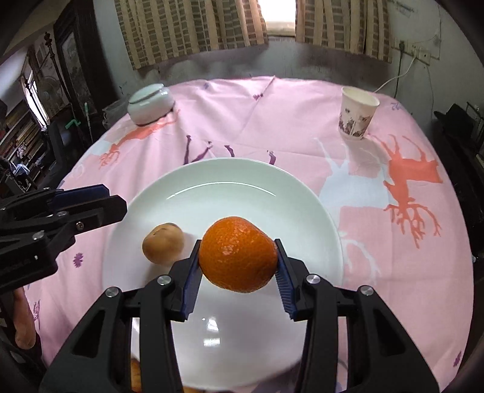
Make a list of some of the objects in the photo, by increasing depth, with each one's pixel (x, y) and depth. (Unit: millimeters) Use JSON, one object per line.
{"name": "white plate", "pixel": [230, 339], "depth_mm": 135}
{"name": "small brown potato", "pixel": [164, 245], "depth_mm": 158}
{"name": "paper cup", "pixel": [359, 106], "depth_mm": 225}
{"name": "white ceramic jar", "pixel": [152, 102], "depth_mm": 402}

